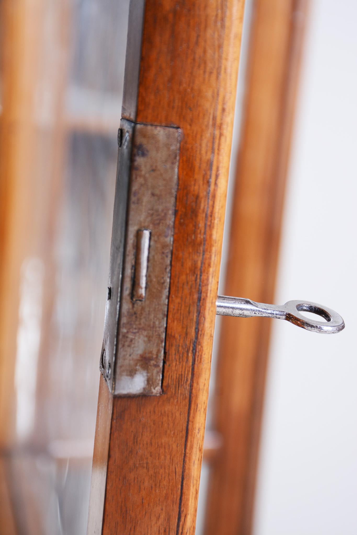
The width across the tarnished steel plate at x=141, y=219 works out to 1.5 cm.
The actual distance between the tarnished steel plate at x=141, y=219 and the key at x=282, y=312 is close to 5.4 cm.
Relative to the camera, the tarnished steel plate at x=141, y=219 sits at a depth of 19.7 cm.
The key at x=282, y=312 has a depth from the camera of 22.3 cm.
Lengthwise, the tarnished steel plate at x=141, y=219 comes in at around 7.0 cm.
